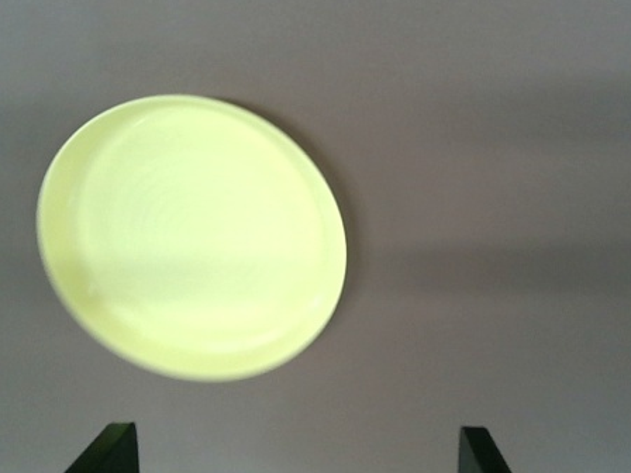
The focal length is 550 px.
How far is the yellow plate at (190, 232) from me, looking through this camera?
approximately 338 millimeters
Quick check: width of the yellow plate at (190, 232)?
approximately 186 millimeters
